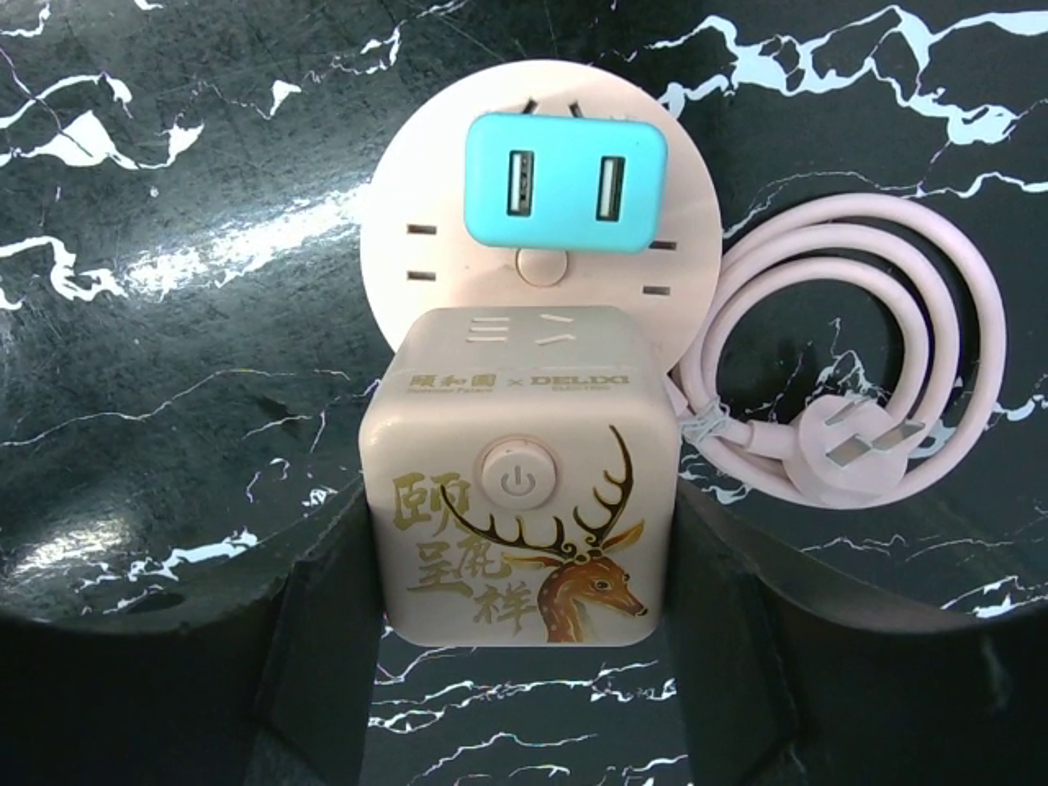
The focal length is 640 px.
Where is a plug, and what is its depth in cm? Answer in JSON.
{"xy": [569, 184], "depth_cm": 12.7}
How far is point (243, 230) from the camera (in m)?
0.201
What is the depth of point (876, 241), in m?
0.199
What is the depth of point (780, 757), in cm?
7.4
